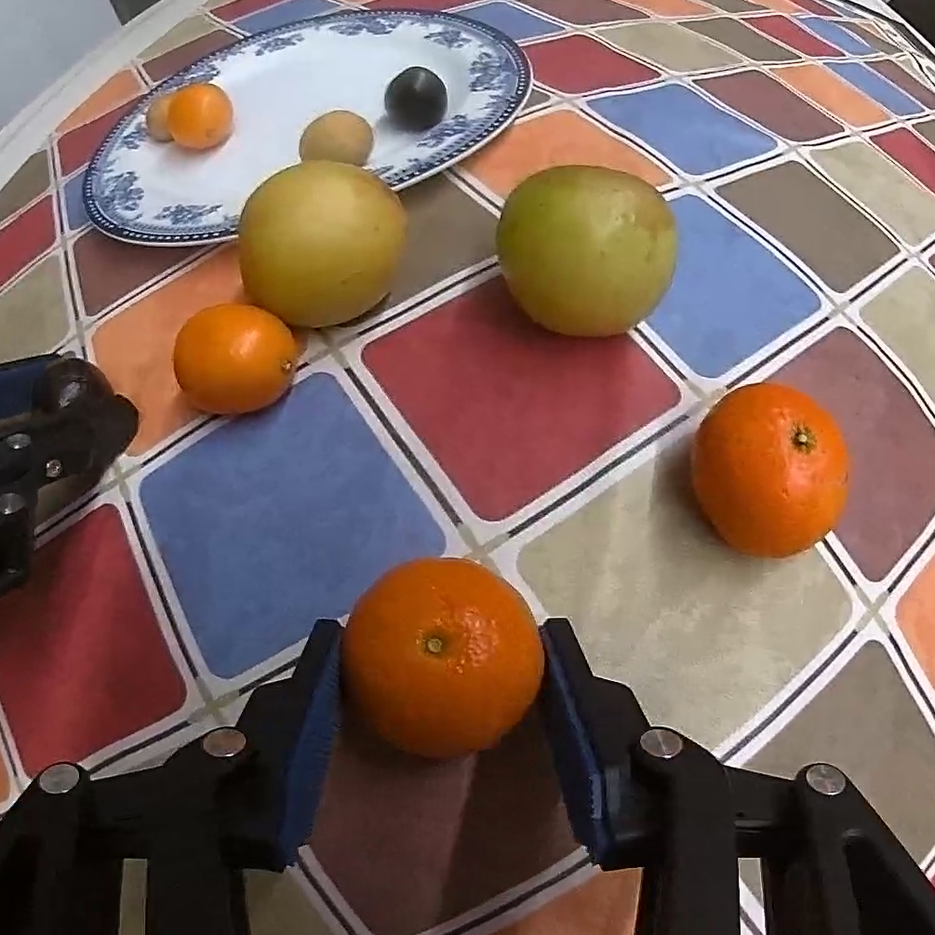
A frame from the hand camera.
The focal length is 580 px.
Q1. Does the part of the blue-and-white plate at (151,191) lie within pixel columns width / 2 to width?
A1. no

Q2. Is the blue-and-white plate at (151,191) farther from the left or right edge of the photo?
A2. right

